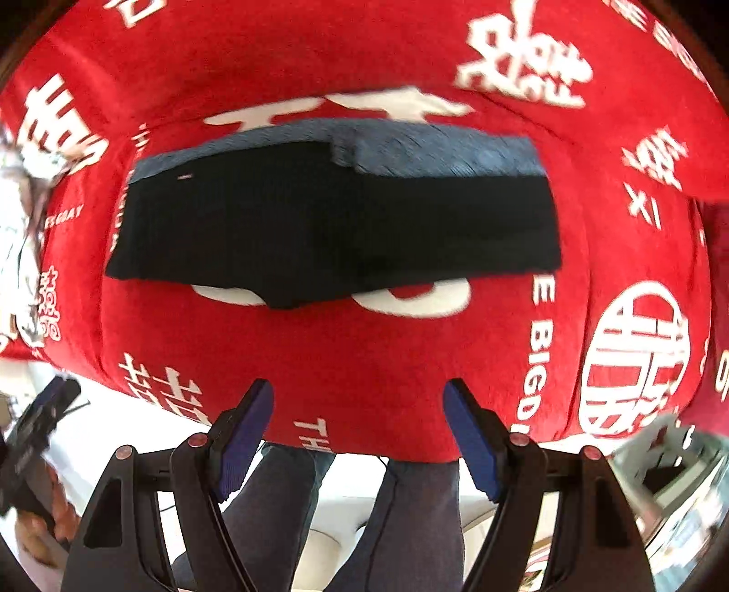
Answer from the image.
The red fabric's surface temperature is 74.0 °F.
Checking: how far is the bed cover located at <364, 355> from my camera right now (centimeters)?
28.7 cm
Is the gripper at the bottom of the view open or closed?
The gripper is open, with its two fingers spread well apart.
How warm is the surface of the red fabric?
The red fabric's surface is at 74.0 °F.
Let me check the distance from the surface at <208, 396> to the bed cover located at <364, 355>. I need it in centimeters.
21.7 cm
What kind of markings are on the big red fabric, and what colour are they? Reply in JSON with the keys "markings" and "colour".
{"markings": "Chinese-style characters and English lettering", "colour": "white"}
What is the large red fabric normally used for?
Covering a bed
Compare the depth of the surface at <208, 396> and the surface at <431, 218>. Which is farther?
the surface at <208, 396>
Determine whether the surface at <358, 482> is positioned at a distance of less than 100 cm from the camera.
yes
